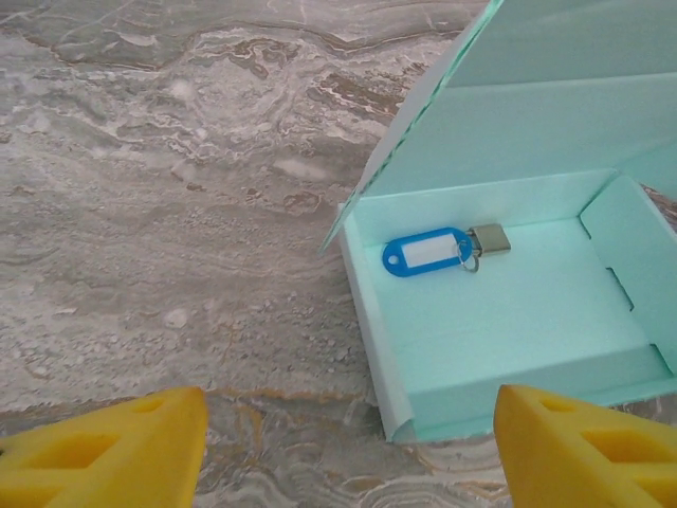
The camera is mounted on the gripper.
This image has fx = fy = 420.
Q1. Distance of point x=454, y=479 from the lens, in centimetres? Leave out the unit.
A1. 17.5

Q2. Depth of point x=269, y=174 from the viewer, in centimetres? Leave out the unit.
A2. 25.4

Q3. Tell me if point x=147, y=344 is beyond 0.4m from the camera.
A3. no

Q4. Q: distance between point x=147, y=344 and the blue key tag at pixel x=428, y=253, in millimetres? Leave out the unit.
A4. 148

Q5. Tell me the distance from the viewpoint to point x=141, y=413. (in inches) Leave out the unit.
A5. 3.0

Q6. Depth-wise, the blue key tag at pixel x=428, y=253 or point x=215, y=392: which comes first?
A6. point x=215, y=392

